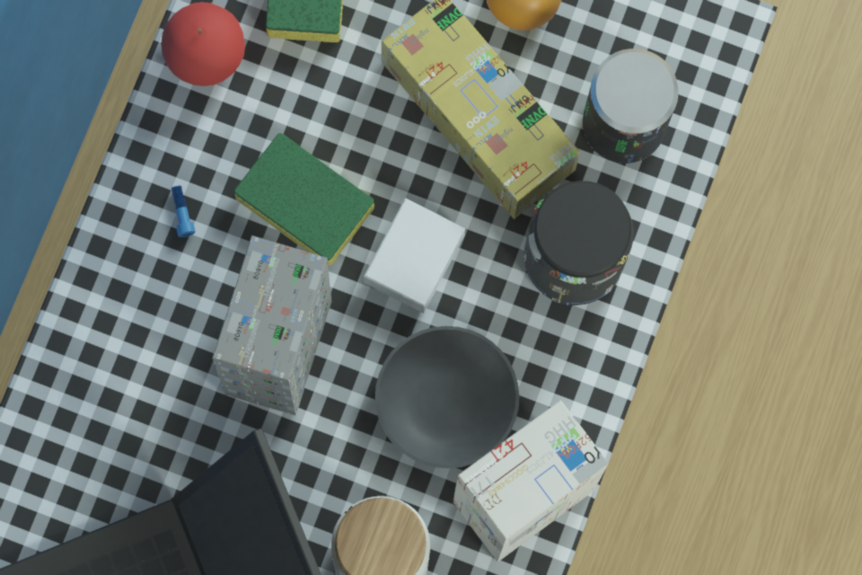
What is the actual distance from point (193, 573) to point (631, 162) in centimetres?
52.2

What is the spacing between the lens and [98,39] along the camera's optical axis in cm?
296.8

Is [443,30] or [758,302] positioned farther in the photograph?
[758,302]

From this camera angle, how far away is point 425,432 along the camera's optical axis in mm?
2336

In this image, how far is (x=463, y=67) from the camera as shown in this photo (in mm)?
2341

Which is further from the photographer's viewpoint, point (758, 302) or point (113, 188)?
point (758, 302)

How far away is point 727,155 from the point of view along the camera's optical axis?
309.4 cm

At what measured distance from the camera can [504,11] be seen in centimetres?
237.0

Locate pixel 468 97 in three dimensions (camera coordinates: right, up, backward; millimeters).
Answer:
(32, 163, -2335)

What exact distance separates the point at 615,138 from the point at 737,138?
806mm

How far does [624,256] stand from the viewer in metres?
2.275

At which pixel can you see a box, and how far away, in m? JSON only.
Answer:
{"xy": [273, 325], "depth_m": 2.178}

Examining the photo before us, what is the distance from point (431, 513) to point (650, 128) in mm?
377

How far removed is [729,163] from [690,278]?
5.59 inches

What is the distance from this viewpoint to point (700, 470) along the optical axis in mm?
3019

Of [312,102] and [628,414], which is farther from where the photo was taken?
[628,414]

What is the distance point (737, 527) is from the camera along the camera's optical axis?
300.7 centimetres

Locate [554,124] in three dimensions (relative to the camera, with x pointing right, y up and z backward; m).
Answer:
(0.106, 0.140, -2.331)
